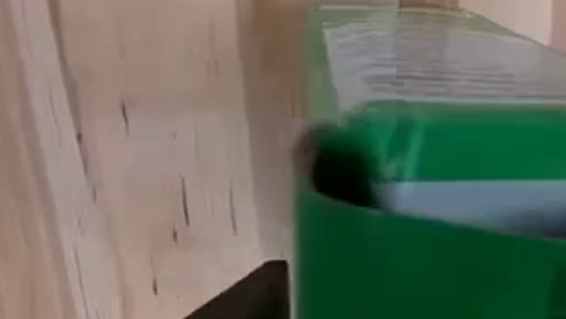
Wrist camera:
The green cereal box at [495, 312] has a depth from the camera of 0.05 m.
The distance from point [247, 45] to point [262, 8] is 0.01 m.
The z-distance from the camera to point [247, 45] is 0.17 m.
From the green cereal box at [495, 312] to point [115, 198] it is 0.14 m.
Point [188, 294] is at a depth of 0.19 m.
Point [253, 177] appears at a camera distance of 0.18 m.
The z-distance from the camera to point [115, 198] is 0.18 m.
